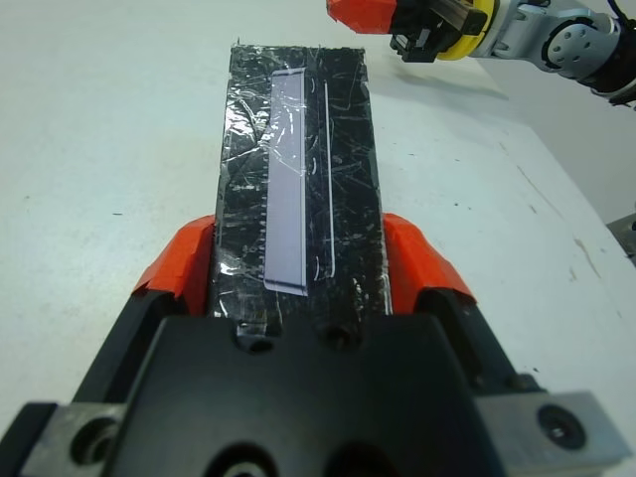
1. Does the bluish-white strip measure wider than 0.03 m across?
No
